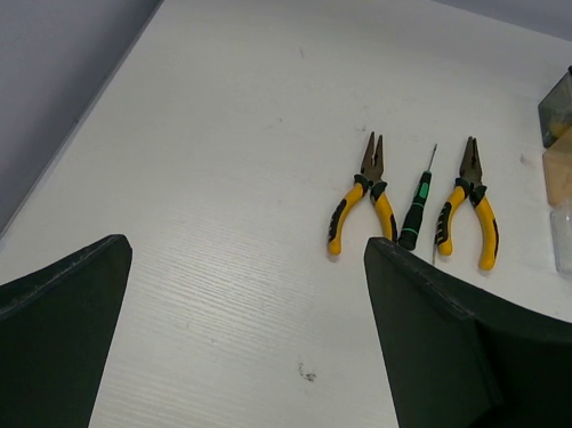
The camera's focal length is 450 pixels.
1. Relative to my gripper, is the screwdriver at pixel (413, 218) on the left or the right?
My answer: right.
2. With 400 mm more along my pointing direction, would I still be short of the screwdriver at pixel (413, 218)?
no
